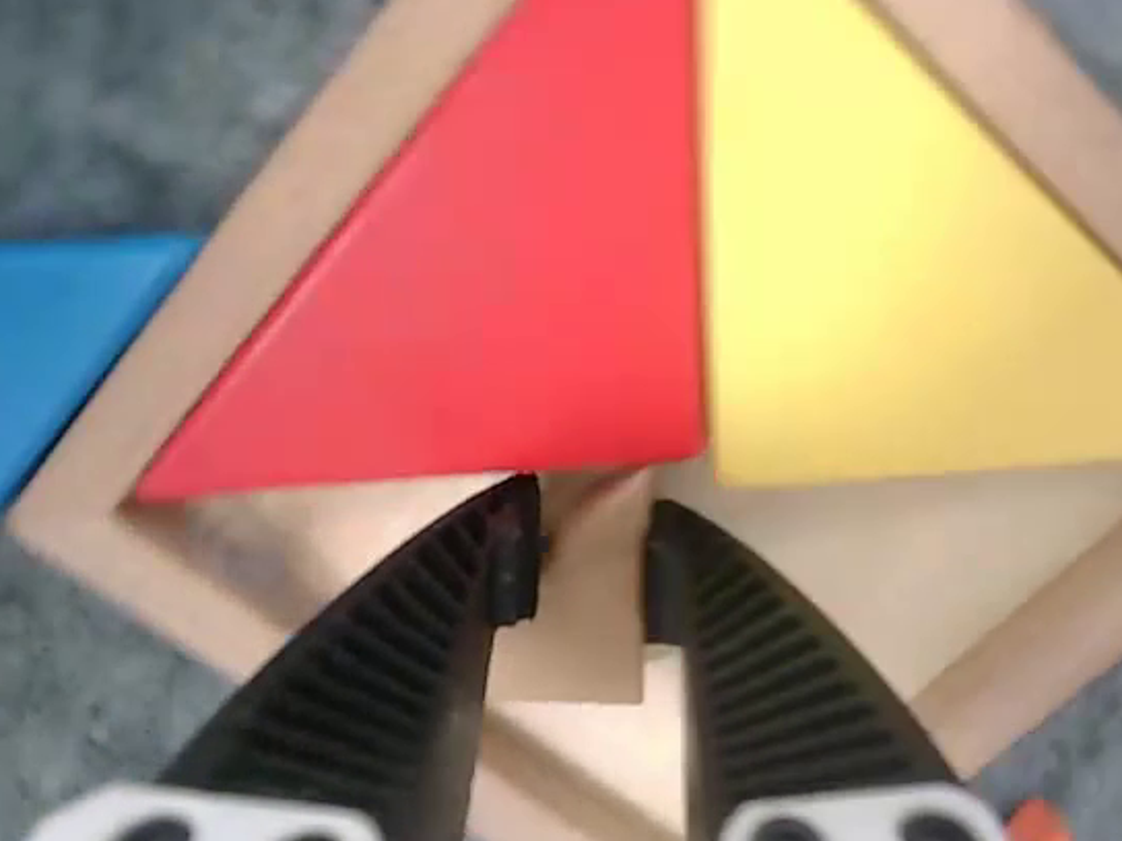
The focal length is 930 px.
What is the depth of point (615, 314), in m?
0.11
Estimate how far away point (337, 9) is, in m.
0.11
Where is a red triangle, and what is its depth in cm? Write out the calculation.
Location: (498, 310)
Edges: (388, 165), (700, 415)
Size in the image = √((700 - 388)² + (415 - 165)²) = 400 px
Real size ≈ 4.9 cm
Distance from the camera = focal length × real size / size in the image = 930 × 4.9 / 400 = 11.4 cm
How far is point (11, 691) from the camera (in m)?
0.14
